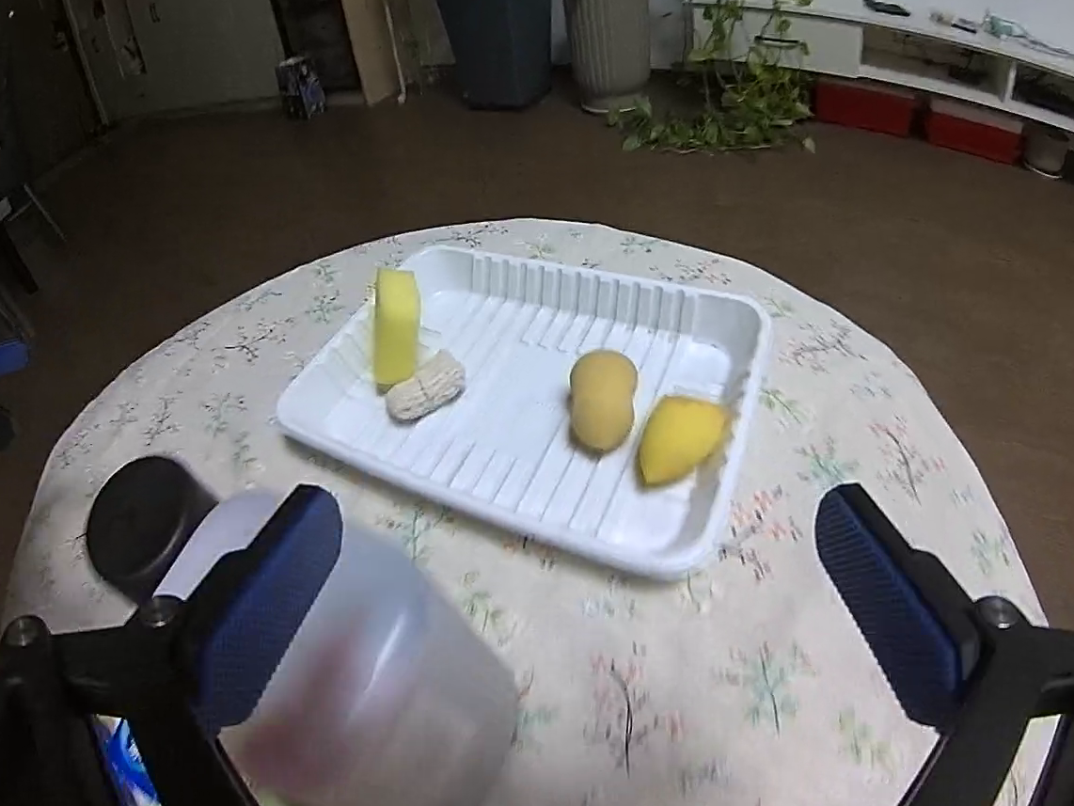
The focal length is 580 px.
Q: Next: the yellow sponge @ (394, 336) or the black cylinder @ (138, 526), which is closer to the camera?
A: the black cylinder
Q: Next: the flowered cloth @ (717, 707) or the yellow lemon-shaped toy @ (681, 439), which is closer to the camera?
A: the flowered cloth
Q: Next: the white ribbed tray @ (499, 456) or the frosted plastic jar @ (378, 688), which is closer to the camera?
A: the frosted plastic jar
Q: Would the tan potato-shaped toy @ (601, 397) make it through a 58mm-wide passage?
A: yes
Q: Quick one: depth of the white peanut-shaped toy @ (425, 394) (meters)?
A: 0.350m
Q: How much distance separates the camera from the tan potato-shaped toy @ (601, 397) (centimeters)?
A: 31.2cm
